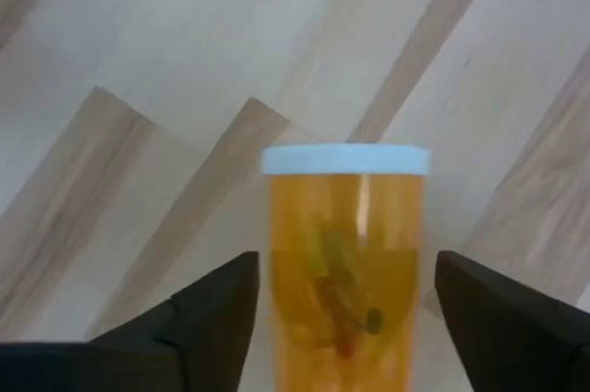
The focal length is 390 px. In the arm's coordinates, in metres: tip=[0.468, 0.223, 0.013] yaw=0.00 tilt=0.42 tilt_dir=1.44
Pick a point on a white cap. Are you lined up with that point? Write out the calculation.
White cap: pixel (322, 159)
Going straight down, the gripper lands at: (349, 264)
Error right in the image ≈ -0.010 m
Error up in the image ≈ 0.027 m
Image right, in the arm's axes = (cos(yaw), sin(yaw)) = (cos(0.00), sin(0.00)) = (1.000, 0.000)
Image up, in the arm's axes = (-sin(yaw), cos(yaw)) = (0.000, 1.000)
Move = error right × image right + error up × image up = -0.010 × (1.000, 0.000) + 0.027 × (0.000, 1.000) = (-0.010, 0.027) m
Goal = tip + move = (0.468, 0.223) + (-0.010, 0.027) = (0.458, 0.250) m
Distance to move = √((-0.010)² + 0.027²) = 0.029 m
Lined up (within 0.02 m)? 0.029 ≥ 0.02, so no
